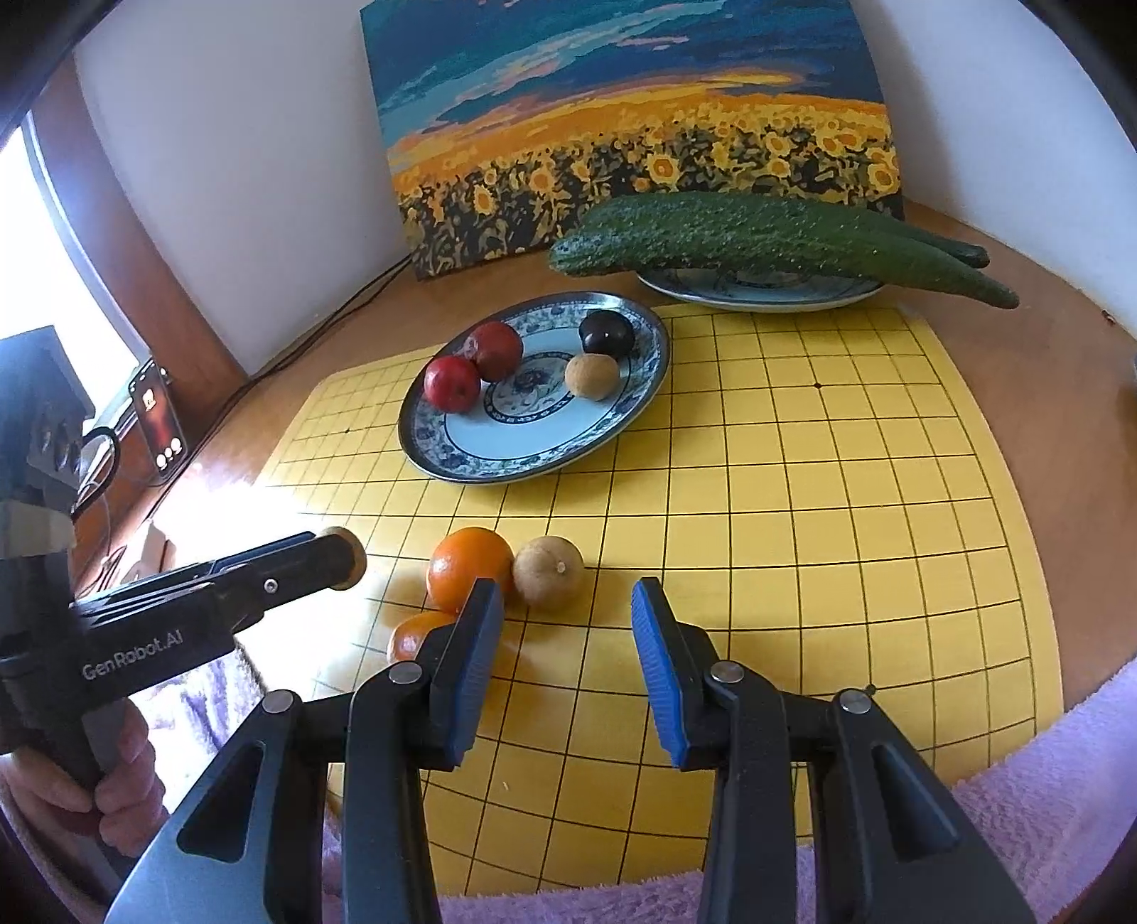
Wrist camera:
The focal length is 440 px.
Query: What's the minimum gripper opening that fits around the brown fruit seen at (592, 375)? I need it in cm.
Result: 2.6 cm
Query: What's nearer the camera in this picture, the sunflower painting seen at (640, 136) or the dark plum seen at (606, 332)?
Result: The dark plum is in front.
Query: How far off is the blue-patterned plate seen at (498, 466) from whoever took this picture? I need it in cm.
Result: About 19.4 cm from the camera.
